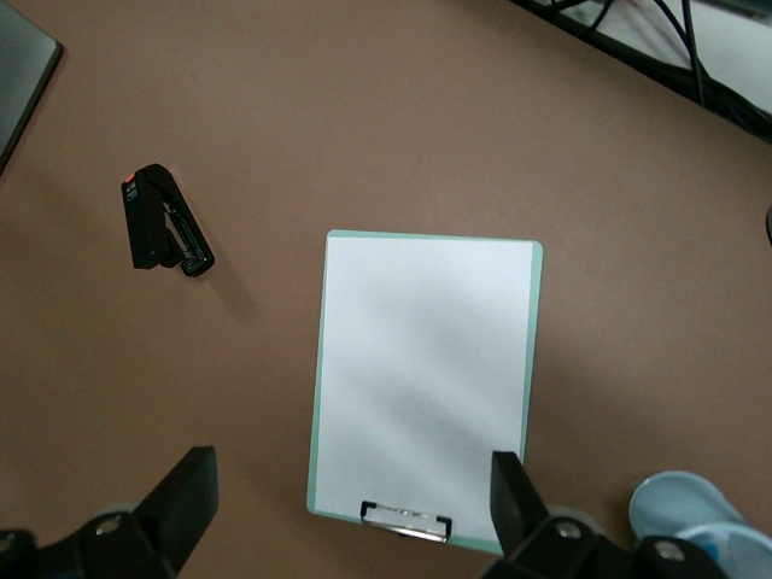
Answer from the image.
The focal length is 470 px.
Judging by the image, how wide do you think the clipboard is? Tell me briefly.
Roughly 221 mm.
